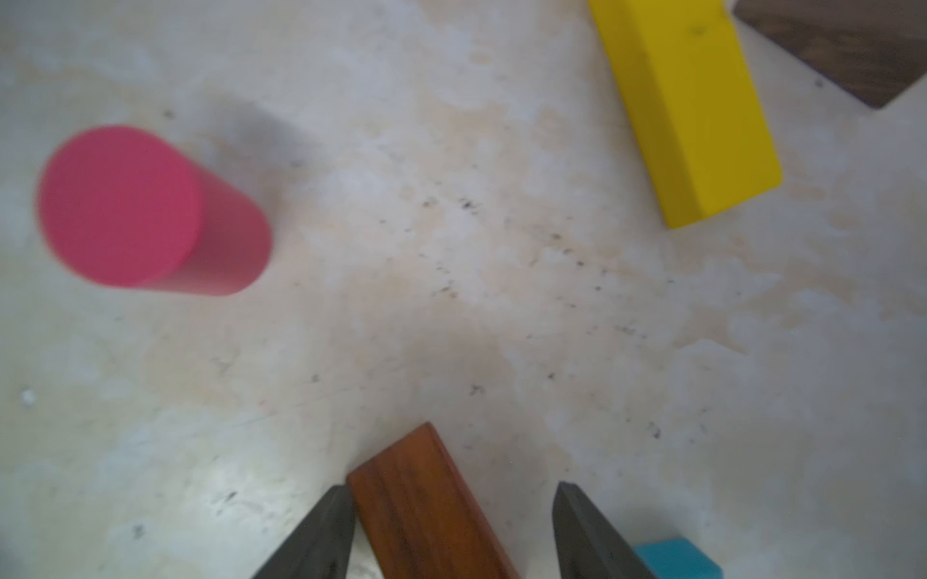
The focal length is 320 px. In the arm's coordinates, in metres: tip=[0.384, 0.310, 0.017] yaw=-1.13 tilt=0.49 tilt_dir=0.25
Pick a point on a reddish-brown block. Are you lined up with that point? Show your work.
Reddish-brown block: at (400, 481)
Where the gripper would land: (457, 484)
Gap right in the picture ≈ -0.016 m
Gap up in the picture ≈ 0.008 m
Picture right, in the arm's axes = (cos(yaw), sin(yaw)) = (cos(-1.13), sin(-1.13)) = (0.427, -0.904)
Picture up, in the arm's axes = (-sin(yaw), cos(yaw)) = (0.904, 0.427)
Move = gap right * picture right + gap up * picture up = -0.016 * (0.427, -0.904) + 0.008 * (0.904, 0.427) = (0.000, 0.018) m
New position = tip + move = (0.384, 0.310) + (0.000, 0.018) = (0.384, 0.328) m
Length of the move = sqrt(0.000^2 + 0.018^2) = 0.018 m
Lined up (within 0.02 m)? 0.018 < 0.02, so yes
